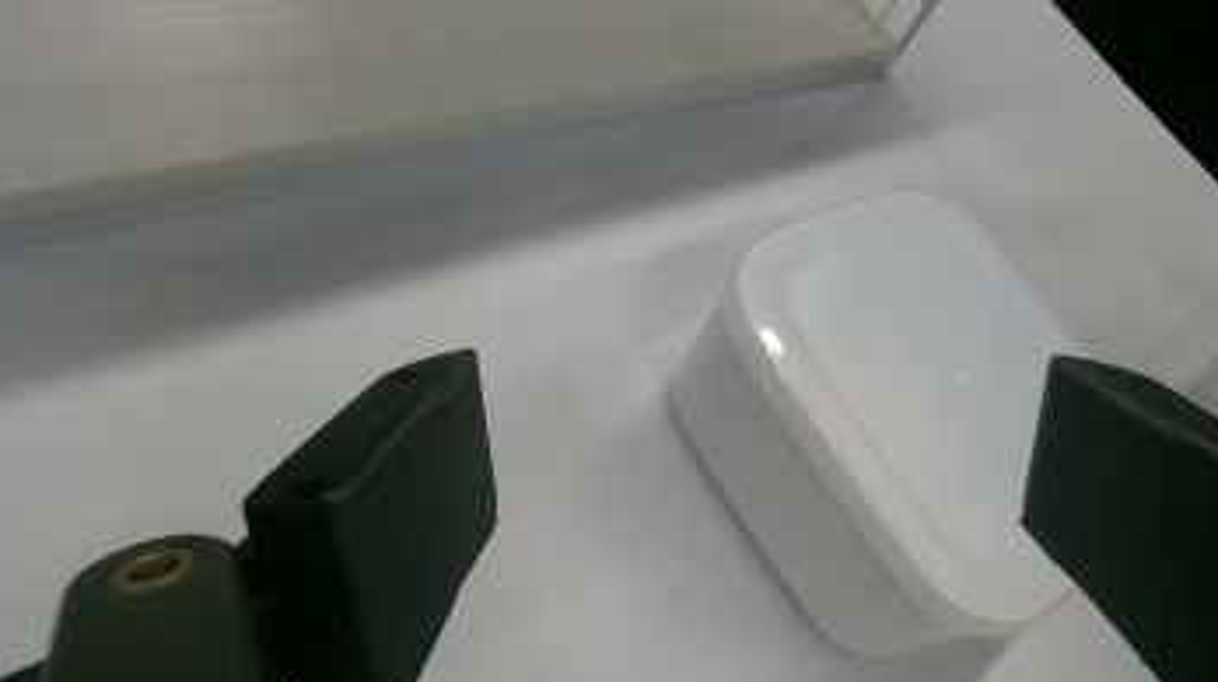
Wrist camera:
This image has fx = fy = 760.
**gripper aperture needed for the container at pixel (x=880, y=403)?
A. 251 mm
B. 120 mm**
B

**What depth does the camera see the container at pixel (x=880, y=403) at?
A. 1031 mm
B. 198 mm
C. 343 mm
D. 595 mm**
B

